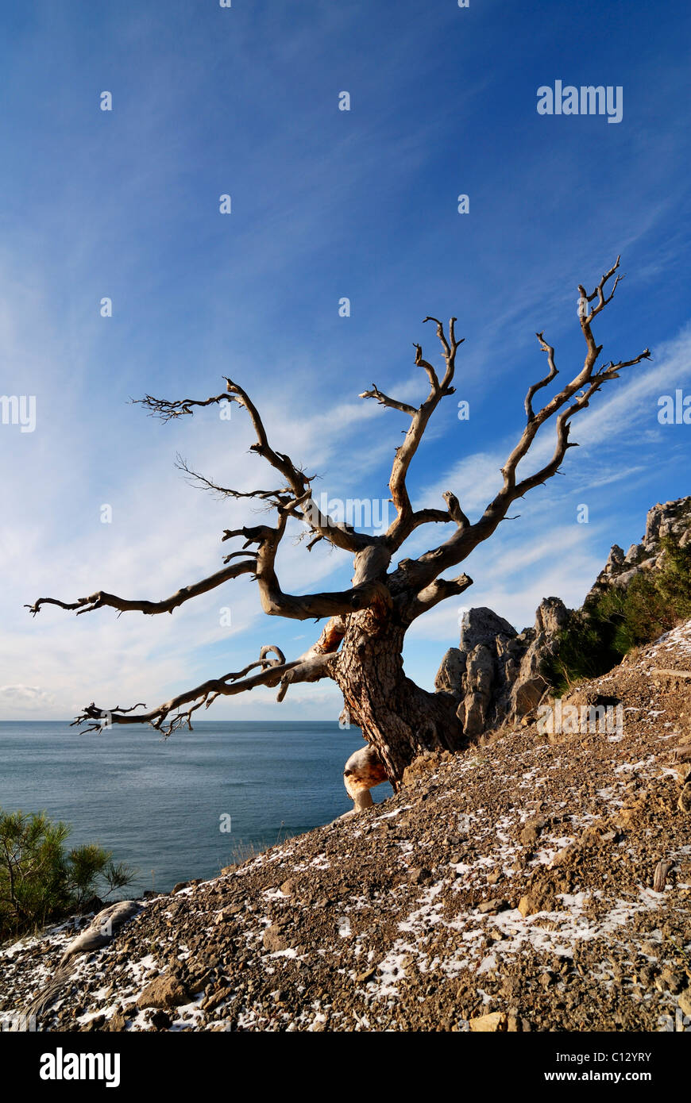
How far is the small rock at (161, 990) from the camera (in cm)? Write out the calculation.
Edges: (136, 1001), (188, 990)
Physical size ≈ 38.2 cm
Size in pixels = sqrt((188 - 136)^2 + (1001 - 990)^2) = 53 px
Focal length ≈ 570 px
Distance from the camera = focal length * physical size / size in pixels = 570 * 38.2 / 53 = 410.8 cm
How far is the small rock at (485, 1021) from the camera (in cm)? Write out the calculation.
Edges: (468, 1022), (507, 1022)
Physical size ≈ 21.0 cm
Size in pixels = 507 - 468 = 39 px
Distance from the camera = focal length * physical size / size in pixels = 570 * 21.0 / 39 = 306.9 cm
